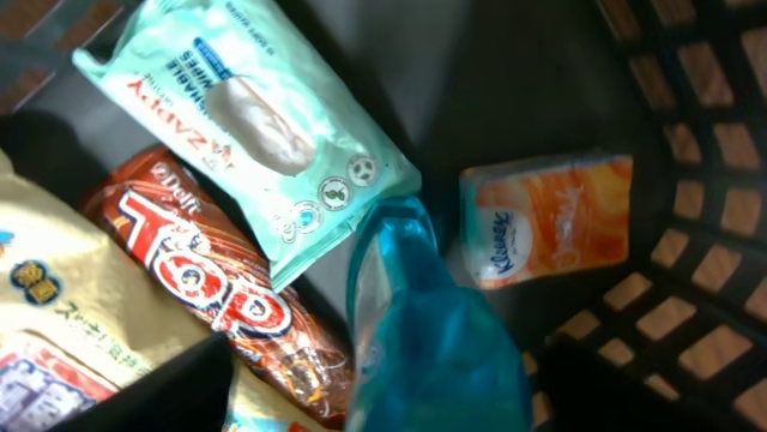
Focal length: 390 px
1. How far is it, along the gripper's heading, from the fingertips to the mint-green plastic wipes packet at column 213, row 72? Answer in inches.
About 3.1 in.
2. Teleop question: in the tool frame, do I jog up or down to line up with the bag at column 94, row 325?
In the gripper's own frame, pointing straight at the bag at column 94, row 325 requires the gripper to move down.
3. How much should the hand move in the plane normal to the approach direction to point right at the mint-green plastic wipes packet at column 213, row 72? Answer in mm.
Shift 62 mm to the left and 57 mm up.
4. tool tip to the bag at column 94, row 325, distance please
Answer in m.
Roughly 0.132 m.
